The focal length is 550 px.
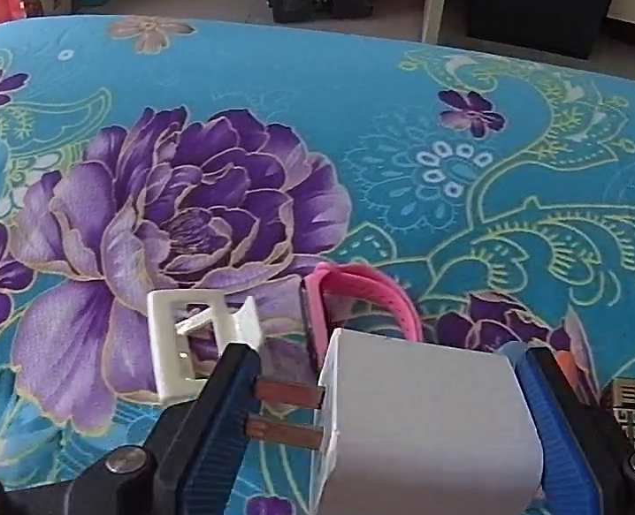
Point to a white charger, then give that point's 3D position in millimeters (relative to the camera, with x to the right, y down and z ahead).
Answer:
(424,437), at (19, 33, 94)

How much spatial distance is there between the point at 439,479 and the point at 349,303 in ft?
0.539

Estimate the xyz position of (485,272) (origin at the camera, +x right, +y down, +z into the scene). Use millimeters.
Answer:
(84, 8, 264)

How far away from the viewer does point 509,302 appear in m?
0.255

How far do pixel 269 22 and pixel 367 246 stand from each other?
1099 millimetres

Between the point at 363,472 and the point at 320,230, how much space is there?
19.6 centimetres

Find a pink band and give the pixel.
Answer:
(363, 289)

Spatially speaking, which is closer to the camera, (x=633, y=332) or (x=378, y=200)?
(x=633, y=332)

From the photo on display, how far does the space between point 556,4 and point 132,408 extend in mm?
1251

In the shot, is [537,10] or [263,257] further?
[537,10]

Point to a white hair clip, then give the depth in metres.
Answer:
[178,341], 0.213 metres

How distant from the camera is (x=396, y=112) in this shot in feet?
1.092

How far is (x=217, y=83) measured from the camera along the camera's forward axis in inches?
14.08

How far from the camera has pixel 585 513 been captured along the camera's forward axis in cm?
6.8

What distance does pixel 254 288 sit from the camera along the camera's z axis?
261 mm

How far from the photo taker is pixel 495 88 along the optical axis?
1.135ft

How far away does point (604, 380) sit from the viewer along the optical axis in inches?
8.94

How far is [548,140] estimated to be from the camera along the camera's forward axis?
0.317 m

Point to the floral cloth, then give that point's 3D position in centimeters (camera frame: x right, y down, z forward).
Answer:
[461,155], at (8.5, -6.0, 30.9)

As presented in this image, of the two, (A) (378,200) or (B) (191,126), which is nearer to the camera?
(A) (378,200)

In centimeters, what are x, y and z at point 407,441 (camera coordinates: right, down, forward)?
(1.6, 3.4, 9.4)
